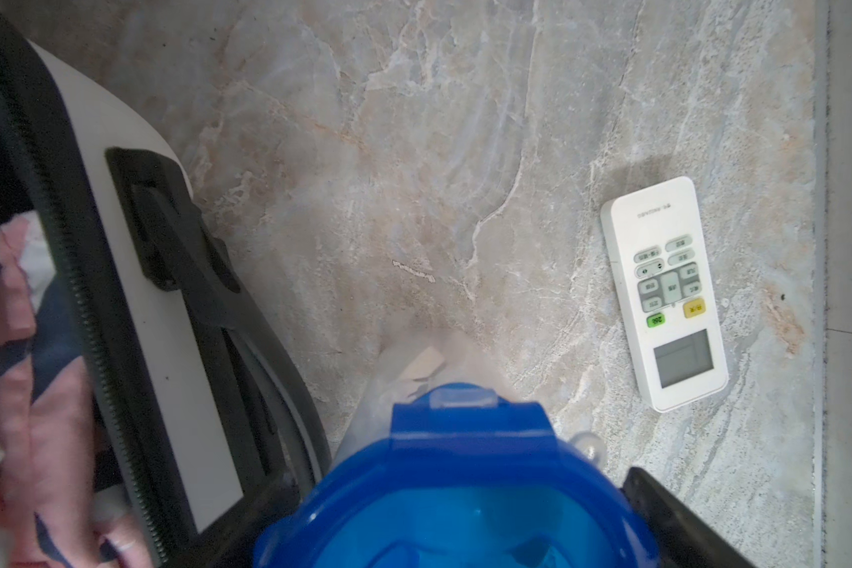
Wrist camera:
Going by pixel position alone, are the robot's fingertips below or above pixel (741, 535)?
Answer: above
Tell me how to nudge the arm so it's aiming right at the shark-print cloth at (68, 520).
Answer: 126 mm to the left / 24 mm down
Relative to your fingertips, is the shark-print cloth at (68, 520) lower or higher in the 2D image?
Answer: lower
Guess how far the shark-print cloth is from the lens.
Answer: roughly 110 mm
